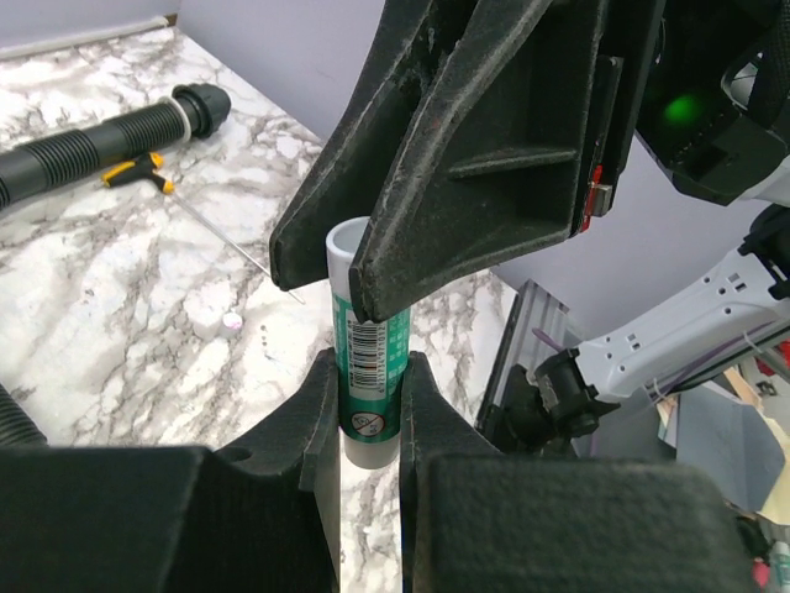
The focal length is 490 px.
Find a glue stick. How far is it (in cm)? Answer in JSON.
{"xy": [372, 351], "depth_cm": 11.7}
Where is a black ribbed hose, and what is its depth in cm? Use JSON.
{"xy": [47, 163], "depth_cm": 46.6}
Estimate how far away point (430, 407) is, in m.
0.099
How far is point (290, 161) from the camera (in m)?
0.724
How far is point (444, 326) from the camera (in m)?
0.686
